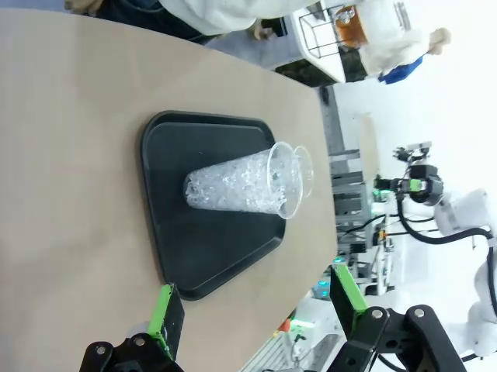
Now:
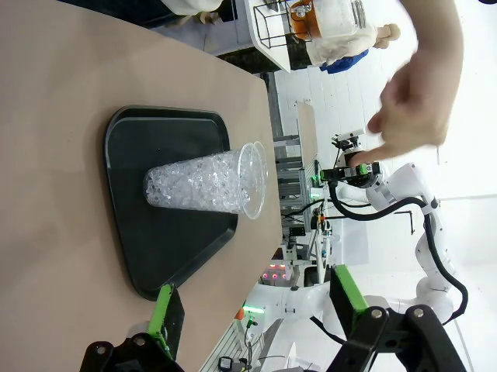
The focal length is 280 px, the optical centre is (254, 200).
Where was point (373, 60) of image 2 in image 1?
[430, 70]
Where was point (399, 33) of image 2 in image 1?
[450, 36]
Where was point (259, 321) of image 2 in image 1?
[308, 335]
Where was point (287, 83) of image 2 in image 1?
[347, 96]
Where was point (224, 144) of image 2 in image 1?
hidden
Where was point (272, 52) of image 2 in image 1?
[323, 62]
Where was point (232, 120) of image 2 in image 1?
[280, 129]
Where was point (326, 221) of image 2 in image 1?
[388, 238]
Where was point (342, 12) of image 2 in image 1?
[386, 14]
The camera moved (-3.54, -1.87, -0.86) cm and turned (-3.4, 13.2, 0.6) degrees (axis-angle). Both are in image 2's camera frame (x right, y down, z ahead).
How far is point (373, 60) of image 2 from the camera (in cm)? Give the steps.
In image 1: (430, 70)
Lens distortion: too large to triangulate
Depth ≈ 354.1 cm
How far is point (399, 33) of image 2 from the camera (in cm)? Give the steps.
In image 1: (450, 36)
Lens distortion: too large to triangulate
Depth ≈ 196.5 cm
